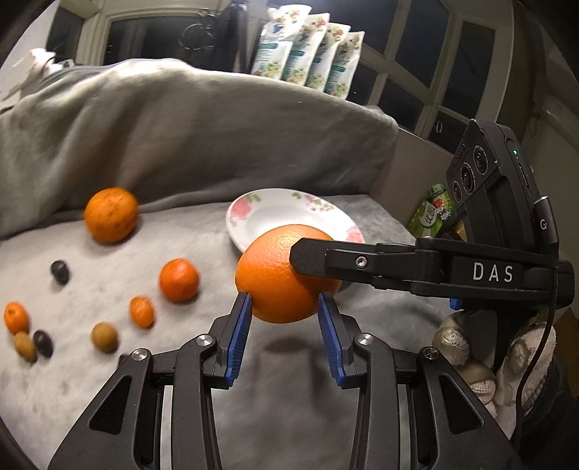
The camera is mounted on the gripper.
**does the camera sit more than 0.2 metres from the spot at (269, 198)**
yes

